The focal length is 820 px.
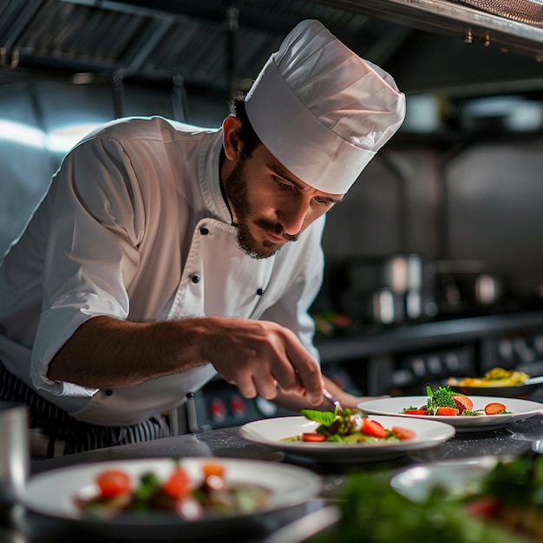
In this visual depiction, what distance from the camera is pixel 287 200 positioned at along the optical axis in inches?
69.7

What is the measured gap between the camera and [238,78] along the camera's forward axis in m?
3.73

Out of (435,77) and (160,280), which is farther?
(435,77)

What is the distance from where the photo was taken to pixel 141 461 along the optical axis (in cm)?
111

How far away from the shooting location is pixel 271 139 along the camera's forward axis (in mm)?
1836

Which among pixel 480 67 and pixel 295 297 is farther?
pixel 480 67

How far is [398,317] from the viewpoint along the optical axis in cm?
395

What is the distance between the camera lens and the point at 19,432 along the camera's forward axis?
0.99 meters

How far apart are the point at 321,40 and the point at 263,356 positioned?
859mm

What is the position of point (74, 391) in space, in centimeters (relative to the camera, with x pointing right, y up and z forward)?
(-40, -24, 166)

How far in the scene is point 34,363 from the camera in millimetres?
1560

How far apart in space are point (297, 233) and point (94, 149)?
495mm

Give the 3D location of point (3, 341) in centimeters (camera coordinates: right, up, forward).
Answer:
(-66, -17, 202)

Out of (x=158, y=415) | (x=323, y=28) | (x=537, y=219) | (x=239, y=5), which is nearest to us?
(x=323, y=28)

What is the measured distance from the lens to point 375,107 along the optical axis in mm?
1753

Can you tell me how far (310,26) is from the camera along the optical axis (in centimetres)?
180

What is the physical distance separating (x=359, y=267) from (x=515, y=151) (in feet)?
4.81

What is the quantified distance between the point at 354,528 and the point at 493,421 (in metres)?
0.78

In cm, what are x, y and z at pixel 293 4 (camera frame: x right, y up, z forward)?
(10, 119, 365)

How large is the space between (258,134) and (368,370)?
1.80m

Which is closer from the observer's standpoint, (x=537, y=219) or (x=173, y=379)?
(x=173, y=379)

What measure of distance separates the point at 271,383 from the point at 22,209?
201 cm

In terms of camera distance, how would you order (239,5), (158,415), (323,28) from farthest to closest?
(239,5)
(158,415)
(323,28)
